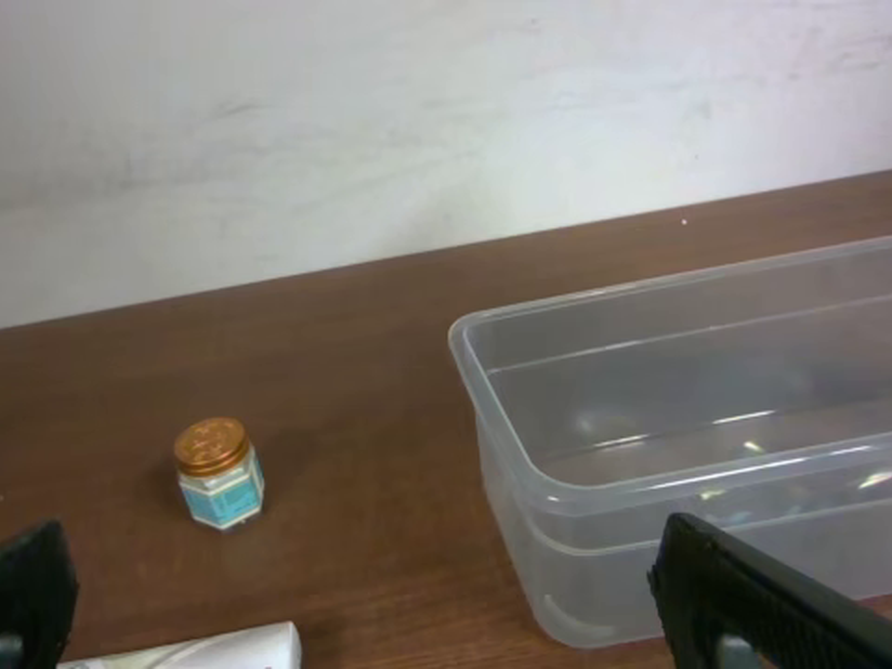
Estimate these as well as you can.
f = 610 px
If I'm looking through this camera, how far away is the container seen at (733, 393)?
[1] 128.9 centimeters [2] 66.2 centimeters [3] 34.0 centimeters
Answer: [3]
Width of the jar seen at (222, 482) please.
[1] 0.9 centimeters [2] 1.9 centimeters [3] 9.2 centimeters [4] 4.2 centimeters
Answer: [4]
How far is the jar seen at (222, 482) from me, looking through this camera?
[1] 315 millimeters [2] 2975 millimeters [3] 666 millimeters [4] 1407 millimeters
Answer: [1]
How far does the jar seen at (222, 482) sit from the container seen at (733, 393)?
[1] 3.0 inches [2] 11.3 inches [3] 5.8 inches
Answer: [2]
